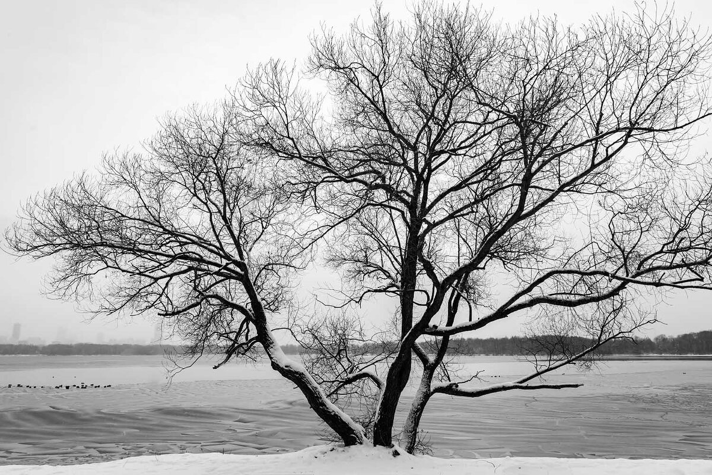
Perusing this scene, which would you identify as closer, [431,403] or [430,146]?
[430,146]

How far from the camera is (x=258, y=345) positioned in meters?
12.8

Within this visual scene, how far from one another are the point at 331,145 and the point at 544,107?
4.46 m

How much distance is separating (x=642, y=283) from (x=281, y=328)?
306 inches

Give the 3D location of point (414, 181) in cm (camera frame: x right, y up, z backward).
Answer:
(138, 131, -1114)

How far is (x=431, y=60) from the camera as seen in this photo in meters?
9.27

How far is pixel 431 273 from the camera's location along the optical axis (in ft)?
34.0

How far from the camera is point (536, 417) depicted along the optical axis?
86.9 ft

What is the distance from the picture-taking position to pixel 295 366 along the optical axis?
10547mm

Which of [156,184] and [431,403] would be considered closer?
[156,184]

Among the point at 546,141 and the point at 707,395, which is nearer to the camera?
the point at 546,141

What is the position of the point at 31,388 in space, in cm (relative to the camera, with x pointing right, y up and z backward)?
(-2753, -1279, -3984)

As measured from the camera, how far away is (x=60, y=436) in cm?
2009

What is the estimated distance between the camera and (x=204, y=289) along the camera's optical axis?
10.2 m

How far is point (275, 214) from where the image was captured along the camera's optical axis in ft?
37.7

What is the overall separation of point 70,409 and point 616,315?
29.8 meters

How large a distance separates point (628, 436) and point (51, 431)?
2586 centimetres

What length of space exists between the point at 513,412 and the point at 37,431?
82.1 ft

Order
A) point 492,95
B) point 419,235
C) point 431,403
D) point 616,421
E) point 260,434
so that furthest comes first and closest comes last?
point 431,403 → point 616,421 → point 260,434 → point 419,235 → point 492,95

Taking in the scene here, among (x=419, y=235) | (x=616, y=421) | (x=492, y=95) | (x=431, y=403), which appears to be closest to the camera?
(x=492, y=95)

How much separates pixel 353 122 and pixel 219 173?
336 centimetres

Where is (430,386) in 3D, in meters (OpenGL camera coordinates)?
(1.75, -3.50, -11.02)

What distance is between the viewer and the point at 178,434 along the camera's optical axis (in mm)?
20328
